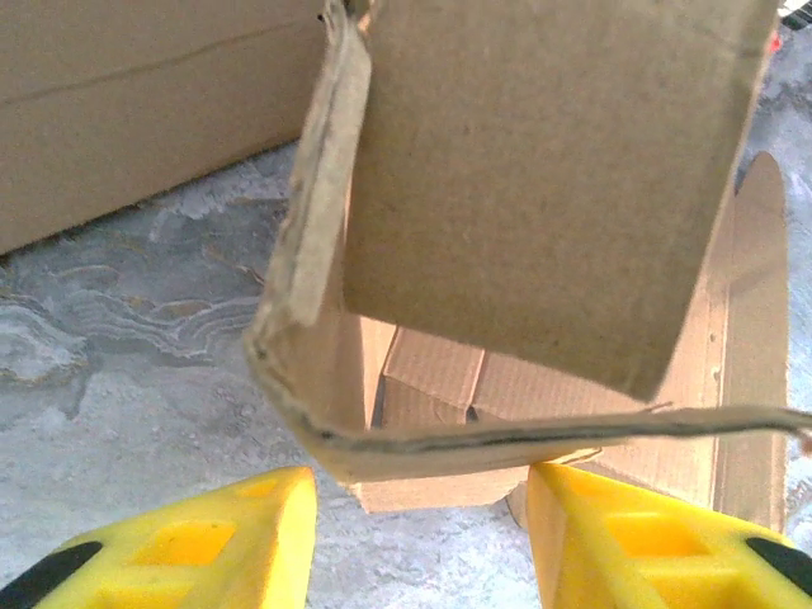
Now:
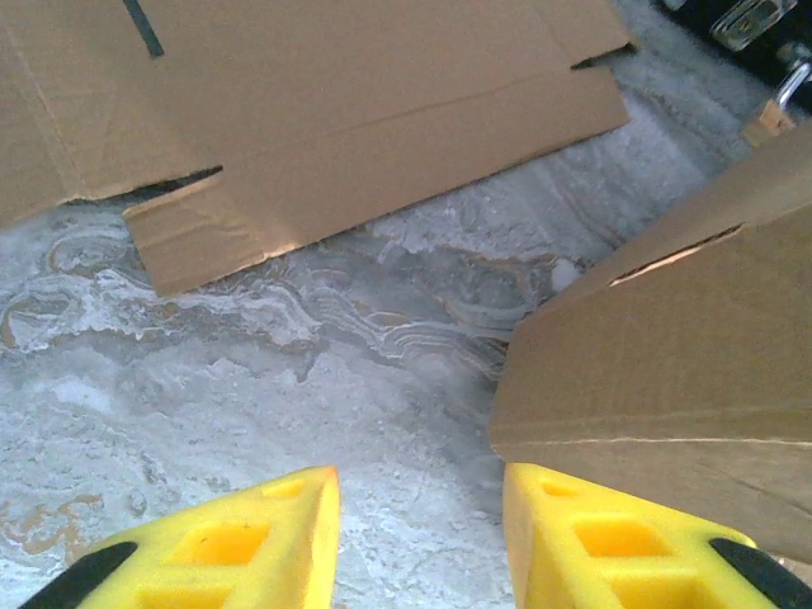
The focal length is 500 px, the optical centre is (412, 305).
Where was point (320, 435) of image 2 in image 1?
[114, 474]
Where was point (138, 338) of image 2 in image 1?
out of view
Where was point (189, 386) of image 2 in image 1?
out of view
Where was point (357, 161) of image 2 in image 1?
[83, 115]
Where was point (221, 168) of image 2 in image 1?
out of view
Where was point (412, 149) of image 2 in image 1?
[164, 83]
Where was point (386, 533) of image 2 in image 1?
hidden
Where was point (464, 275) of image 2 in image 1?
[272, 231]
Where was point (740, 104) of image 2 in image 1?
out of view
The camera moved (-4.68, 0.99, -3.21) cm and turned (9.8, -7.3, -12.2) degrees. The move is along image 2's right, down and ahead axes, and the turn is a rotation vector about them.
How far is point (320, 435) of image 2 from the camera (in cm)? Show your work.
Same point in image 1: (114, 474)
Lens distortion: small
Corrected for the turn = (114, 474) rotated by (-9.8, 7.3, 12.2) degrees = (142, 497)
Parallax in x = 142 − 320 = -178 px
Pixels from centre = 142 − 412 = -270 px
Depth = (focal length × move right − pixels from centre × move ahead) ÷ parallax = (500 × (-4.68) − (-270) × (-3.21)) ÷ (-178) = (-2340 − 866.7) ÷ (-178) = -3206.7 ÷ (-178) = 18.0 cm
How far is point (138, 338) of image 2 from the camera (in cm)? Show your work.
Same point in image 1: out of view, so can't triangulate
Depth by eye ≈ 16.5 cm
